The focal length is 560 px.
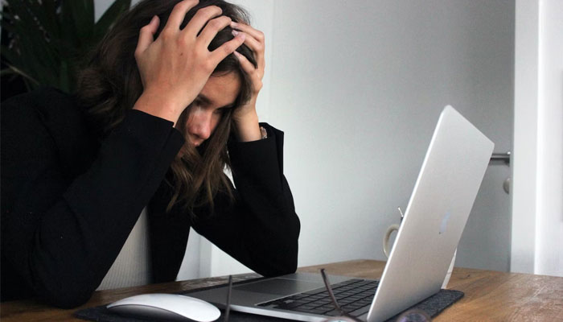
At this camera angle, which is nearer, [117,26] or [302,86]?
[117,26]

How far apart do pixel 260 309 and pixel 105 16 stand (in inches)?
76.6

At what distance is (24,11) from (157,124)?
1.84 meters

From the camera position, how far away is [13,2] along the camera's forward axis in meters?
2.28

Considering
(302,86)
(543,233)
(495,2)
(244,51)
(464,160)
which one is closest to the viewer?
(464,160)

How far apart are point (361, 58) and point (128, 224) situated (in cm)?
200

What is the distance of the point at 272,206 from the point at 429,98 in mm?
1480

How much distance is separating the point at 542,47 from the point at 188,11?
1279 mm

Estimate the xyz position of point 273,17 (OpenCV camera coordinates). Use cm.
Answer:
(-4, -69, 269)

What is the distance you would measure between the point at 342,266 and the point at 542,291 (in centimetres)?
52

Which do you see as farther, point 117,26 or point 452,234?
point 117,26

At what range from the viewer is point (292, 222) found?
116 cm

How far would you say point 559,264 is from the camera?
1.74 metres

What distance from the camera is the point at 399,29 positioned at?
2486 millimetres

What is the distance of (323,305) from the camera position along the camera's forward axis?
70 cm

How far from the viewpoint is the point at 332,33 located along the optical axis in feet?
8.69

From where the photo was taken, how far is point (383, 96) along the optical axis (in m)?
2.52

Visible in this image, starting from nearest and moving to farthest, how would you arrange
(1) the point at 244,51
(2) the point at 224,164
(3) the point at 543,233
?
(1) the point at 244,51 < (2) the point at 224,164 < (3) the point at 543,233

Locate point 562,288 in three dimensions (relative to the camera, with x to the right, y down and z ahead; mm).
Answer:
(532, 241, 1064)

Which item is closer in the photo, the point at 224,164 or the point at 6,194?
the point at 6,194

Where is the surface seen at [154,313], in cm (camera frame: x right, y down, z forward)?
(-14, 17, 62)

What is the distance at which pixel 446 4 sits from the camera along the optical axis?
7.88 feet

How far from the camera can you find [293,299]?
0.76 metres
